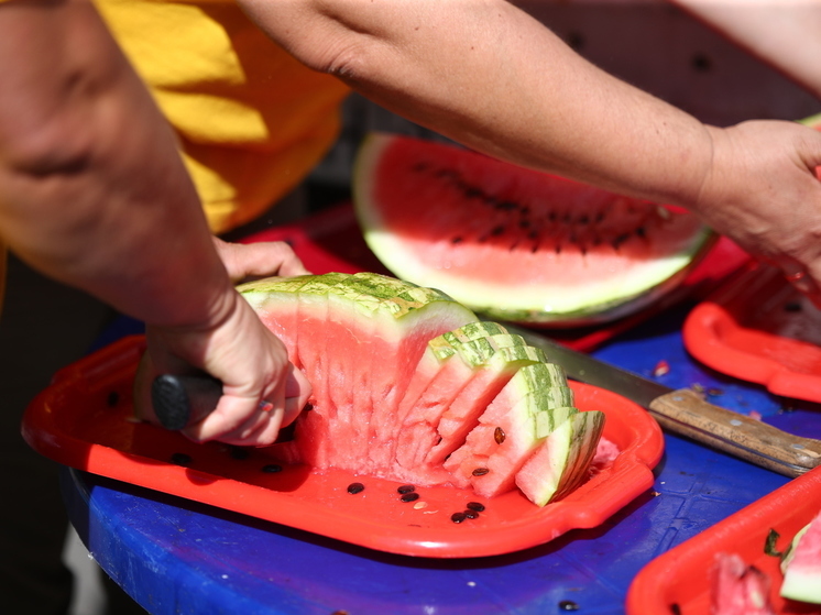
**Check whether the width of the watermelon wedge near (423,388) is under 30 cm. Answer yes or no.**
yes

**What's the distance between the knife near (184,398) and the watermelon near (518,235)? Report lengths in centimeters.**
48.9 cm

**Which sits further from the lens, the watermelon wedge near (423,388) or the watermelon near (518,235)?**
the watermelon

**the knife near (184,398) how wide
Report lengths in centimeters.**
2.8 cm

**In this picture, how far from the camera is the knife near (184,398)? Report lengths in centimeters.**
72.3 cm

